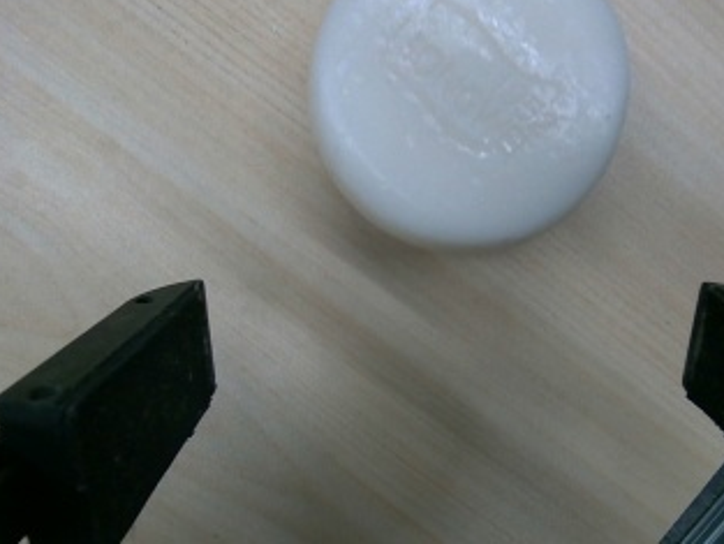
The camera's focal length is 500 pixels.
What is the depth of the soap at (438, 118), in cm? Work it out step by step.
True size: about 6.1 cm
Opposite edges: (313, 118), (623, 118)
Size in the image = 623 - 313 = 310 px
Depth = focal length * true size / size in the image = 500 * 6.1 / 310 = 9.8 cm
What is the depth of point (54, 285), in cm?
13.5
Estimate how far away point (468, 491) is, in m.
0.14
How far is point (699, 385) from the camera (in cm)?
8.5
